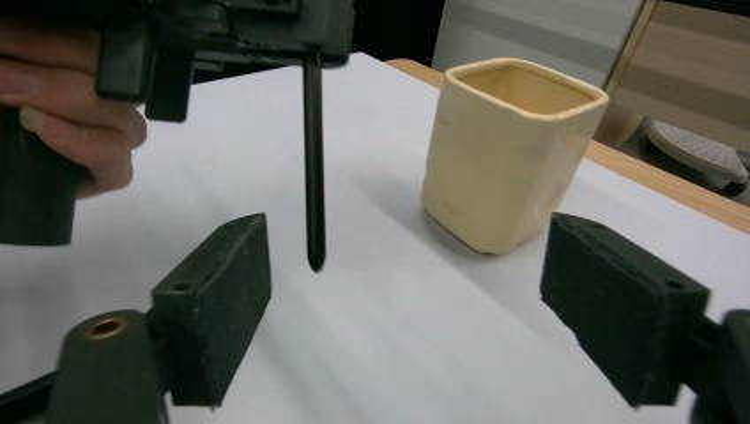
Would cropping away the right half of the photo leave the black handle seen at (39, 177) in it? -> yes
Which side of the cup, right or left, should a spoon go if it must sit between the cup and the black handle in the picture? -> left
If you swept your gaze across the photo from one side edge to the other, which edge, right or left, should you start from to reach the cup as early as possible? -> right
